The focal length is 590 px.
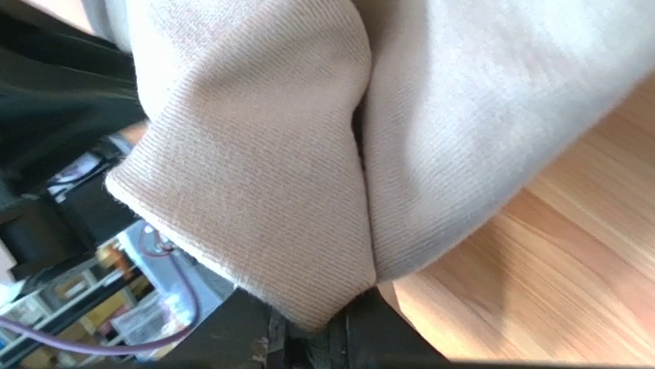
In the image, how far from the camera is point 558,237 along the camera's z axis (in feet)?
0.499

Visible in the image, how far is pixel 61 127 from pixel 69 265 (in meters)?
0.342

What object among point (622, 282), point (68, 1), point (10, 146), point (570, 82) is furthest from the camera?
point (68, 1)

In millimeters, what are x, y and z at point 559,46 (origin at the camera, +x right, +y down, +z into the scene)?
(41, -24, 105)

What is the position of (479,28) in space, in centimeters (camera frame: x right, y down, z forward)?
(2.9, -2.9, 11.3)

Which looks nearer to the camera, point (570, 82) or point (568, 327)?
point (570, 82)

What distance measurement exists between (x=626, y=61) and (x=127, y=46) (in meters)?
0.196

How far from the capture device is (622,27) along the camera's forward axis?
0.322 ft

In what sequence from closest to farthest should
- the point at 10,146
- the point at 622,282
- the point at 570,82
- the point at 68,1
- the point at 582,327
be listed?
the point at 570,82
the point at 622,282
the point at 582,327
the point at 10,146
the point at 68,1

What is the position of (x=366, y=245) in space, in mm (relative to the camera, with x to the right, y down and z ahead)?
(8, 12, 116)

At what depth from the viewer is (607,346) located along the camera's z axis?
0.161m

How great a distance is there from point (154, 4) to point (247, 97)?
0.042 metres

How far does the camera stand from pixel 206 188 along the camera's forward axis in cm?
10.6

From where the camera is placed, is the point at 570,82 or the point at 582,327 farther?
the point at 582,327

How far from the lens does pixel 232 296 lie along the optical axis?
0.349 ft

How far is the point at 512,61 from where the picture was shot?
11.0 centimetres

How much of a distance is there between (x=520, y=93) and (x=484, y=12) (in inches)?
0.66

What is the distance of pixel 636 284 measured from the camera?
14.0 centimetres

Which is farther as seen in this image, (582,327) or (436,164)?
(582,327)

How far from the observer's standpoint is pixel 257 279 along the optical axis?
0.105 metres

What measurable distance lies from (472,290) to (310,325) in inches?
4.35

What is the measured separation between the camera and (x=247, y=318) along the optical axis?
96mm
